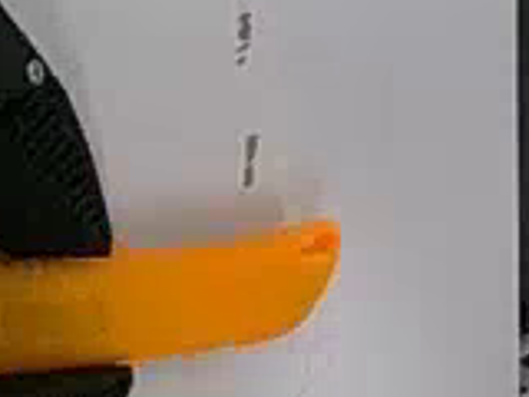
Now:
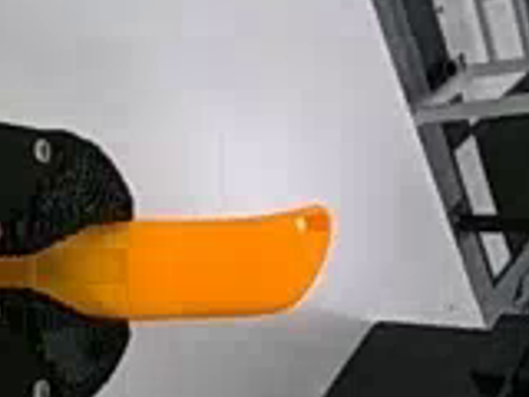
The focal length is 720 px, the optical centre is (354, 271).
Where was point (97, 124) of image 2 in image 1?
out of view
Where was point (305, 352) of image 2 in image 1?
out of view
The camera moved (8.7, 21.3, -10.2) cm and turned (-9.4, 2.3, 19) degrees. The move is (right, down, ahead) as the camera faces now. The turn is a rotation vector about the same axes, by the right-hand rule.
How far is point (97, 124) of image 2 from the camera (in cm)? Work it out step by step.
In image 1: out of view, so can't triangulate
Estimated depth ≈ 34.7 cm
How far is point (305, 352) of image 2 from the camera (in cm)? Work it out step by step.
In image 1: out of view, so can't triangulate
Estimated depth ≈ 46.3 cm
